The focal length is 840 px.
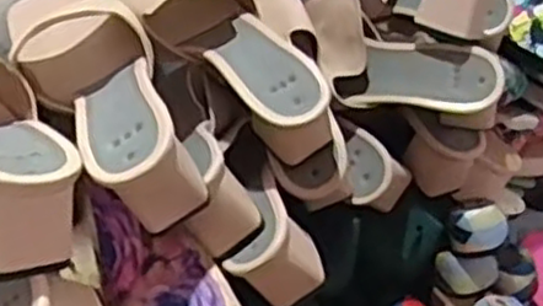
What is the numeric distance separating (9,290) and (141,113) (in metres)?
0.125

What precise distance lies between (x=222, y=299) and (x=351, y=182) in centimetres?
19.1

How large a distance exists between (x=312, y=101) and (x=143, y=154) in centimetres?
13.9

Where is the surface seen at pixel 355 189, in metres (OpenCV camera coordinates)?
(0.070, 0.031, 0.697)

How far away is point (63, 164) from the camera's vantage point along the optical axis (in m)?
0.468

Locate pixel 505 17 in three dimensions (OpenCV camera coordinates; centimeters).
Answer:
(20.9, -12.1, 73.2)

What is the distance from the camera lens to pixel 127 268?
0.589 metres

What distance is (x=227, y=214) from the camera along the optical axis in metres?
0.586

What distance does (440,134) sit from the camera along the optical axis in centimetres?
70.3

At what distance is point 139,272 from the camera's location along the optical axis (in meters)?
0.582

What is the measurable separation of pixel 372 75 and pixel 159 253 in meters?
0.238

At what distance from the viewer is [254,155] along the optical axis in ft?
2.128

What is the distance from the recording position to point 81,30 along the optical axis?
24.89 inches

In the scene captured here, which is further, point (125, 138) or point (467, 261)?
point (467, 261)

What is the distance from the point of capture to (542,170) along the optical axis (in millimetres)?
847

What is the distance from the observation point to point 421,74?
2.232ft

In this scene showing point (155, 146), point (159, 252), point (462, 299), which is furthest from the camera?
point (462, 299)

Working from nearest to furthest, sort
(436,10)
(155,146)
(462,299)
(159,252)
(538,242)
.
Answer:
1. (155,146)
2. (159,252)
3. (436,10)
4. (462,299)
5. (538,242)

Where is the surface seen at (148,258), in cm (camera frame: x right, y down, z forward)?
(-8.2, 7.0, 58.2)

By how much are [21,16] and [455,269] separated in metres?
0.410

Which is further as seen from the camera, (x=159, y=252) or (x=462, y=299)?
(x=462, y=299)

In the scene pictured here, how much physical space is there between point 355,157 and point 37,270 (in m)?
0.301

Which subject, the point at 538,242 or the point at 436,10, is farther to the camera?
the point at 538,242
